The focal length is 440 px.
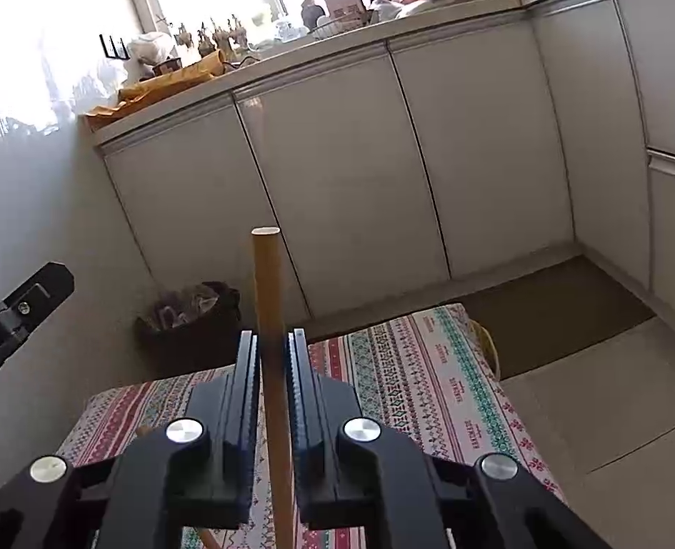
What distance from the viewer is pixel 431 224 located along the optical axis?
45.17 inches

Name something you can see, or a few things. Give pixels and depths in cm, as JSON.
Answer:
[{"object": "upright chopstick", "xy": [268, 336], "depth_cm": 11.4}]

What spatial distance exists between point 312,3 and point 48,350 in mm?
1446

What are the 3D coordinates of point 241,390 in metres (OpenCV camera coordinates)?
(-0.021, 0.026, 0.093)

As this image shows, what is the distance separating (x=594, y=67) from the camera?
76.0 cm

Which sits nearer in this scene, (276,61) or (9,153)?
(9,153)

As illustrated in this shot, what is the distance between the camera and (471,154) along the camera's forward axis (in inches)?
42.31

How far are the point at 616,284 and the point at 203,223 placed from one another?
44.76 inches

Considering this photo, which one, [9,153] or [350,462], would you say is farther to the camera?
[9,153]

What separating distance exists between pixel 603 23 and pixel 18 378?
128.2cm

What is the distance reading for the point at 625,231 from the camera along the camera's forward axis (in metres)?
0.881

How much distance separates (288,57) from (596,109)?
74.5 centimetres

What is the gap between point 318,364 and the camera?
1.993ft

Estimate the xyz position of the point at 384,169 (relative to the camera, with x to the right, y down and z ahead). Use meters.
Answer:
(0.122, -0.261, 1.087)

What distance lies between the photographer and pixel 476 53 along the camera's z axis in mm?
971

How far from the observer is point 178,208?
111.3 cm

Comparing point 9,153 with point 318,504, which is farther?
point 9,153

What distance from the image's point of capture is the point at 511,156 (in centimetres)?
107.7
